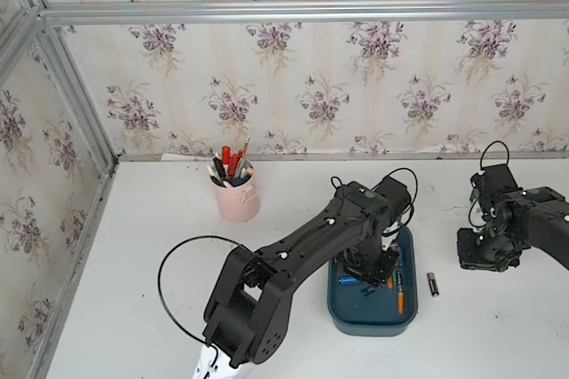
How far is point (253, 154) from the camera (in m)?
1.261
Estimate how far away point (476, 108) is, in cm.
118.5
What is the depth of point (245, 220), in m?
1.101
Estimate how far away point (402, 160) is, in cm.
125.4
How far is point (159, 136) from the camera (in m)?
1.221
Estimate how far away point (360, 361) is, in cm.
91.6
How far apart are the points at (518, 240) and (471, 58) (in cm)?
53.1
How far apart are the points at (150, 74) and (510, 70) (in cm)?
78.1
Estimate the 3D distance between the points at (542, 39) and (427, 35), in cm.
23.8
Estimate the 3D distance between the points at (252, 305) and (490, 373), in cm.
49.4
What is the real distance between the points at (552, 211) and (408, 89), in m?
0.565
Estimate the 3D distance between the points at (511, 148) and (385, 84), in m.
0.377
